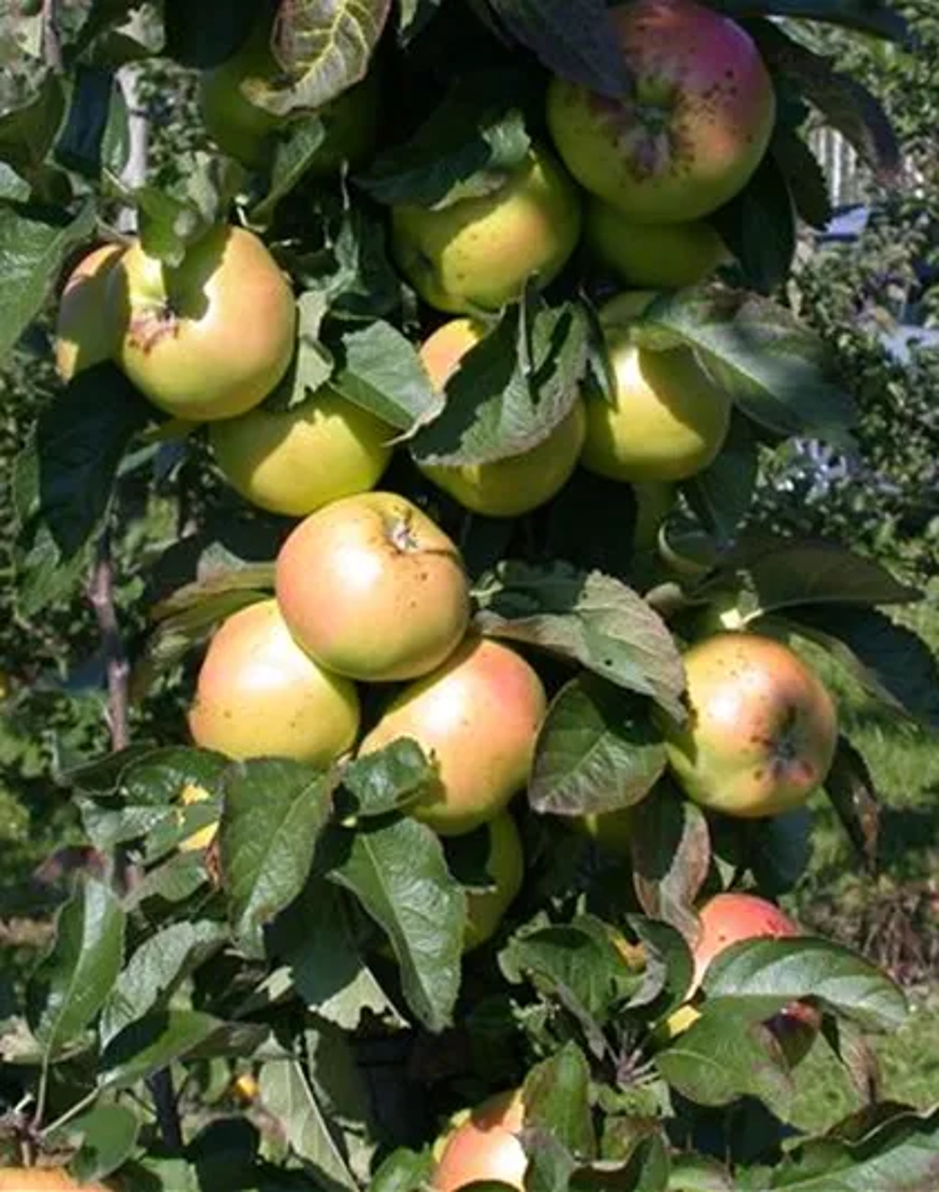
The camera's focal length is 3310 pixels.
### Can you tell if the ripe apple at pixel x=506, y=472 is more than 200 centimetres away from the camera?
no

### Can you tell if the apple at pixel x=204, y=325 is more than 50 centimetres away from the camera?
yes

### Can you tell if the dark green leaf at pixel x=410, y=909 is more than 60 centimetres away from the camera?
yes

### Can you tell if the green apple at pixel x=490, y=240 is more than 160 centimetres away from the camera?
no

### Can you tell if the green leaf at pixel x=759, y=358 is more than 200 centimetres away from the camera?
no

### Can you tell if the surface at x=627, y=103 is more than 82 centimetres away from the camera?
yes

